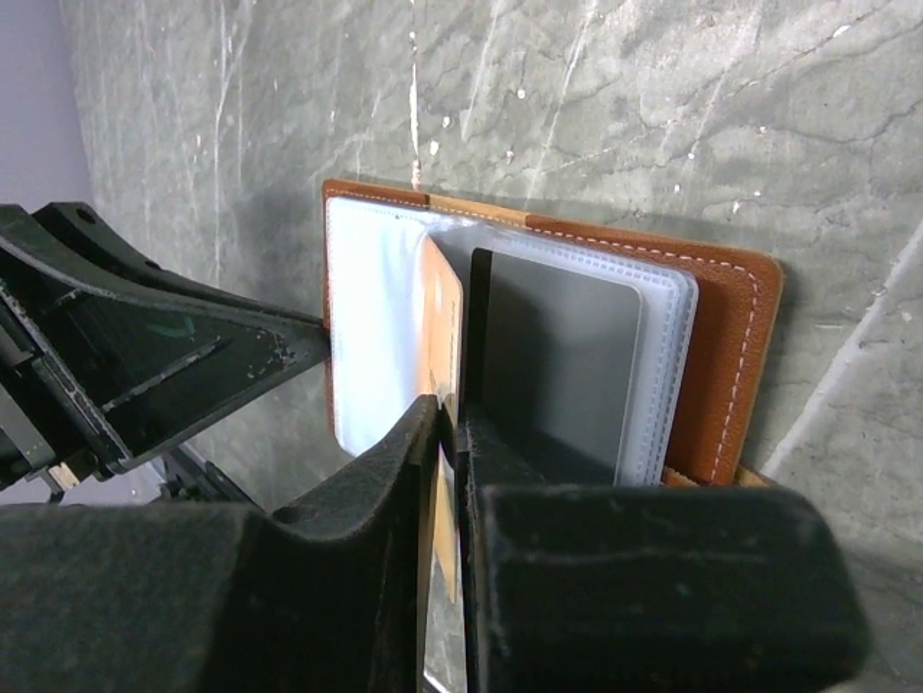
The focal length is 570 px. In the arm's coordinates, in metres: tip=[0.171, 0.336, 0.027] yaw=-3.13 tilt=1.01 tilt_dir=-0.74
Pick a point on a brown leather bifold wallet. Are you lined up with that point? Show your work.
Brown leather bifold wallet: at (610, 347)
Going straight down, the gripper lands at: (510, 391)
Gap right in the image ≈ 0.042 m
Gap up in the image ≈ 0.025 m
Image right, in the arm's axes = (cos(yaw), sin(yaw)) = (cos(-3.13), sin(-3.13)) = (-1.000, -0.012)
Image up, in the arm's axes = (-sin(yaw), cos(yaw)) = (0.012, -1.000)
Move = gap right × image right + gap up × image up = 0.042 × (-1.000, -0.012) + 0.025 × (0.012, -1.000) = (-0.042, -0.026) m
Goal = tip + move = (0.171, 0.336) + (-0.042, -0.026) = (0.129, 0.310) m
Length of the move = √((-0.042)² + (-0.026)²) = 0.049 m
Lined up (within 0.02 m)? 0.049 ≥ 0.02, so no
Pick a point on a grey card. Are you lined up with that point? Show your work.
Grey card: at (558, 331)
Going straight down, the gripper lands at: (510, 391)
Gap right in the image ≈ 0.029 m
Gap up in the image ≈ 0.026 m
Image right, in the arm's axes = (cos(yaw), sin(yaw)) = (cos(-3.13), sin(-3.13)) = (-1.000, -0.012)
Image up, in the arm's axes = (-sin(yaw), cos(yaw)) = (0.012, -1.000)
Move = gap right × image right + gap up × image up = 0.029 × (-1.000, -0.012) + 0.026 × (0.012, -1.000) = (-0.029, -0.026) m
Goal = tip + move = (0.171, 0.336) + (-0.029, -0.026) = (0.142, 0.310) m
Length of the move = √((-0.029)² + (-0.026)²) = 0.039 m
Lined up (within 0.02 m)? 0.039 ≥ 0.02, so no
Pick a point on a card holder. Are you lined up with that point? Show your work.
Card holder: at (739, 282)
Going straight down, the gripper lands at: (510, 391)
Gap right in the image ≈ 0.062 m
Gap up in the image ≈ 0.039 m
Image right, in the arm's axes = (cos(yaw), sin(yaw)) = (cos(-3.13), sin(-3.13)) = (-1.000, -0.012)
Image up, in the arm's axes = (-sin(yaw), cos(yaw)) = (0.012, -1.000)
Move = gap right × image right + gap up × image up = 0.062 × (-1.000, -0.012) + 0.039 × (0.012, -1.000) = (-0.062, -0.040) m
Goal = tip + move = (0.171, 0.336) + (-0.062, -0.040) = (0.109, 0.296) m
Length of the move = √((-0.062)² + (-0.040)²) = 0.074 m
Lined up (within 0.02 m)? 0.074 ≥ 0.02, so no
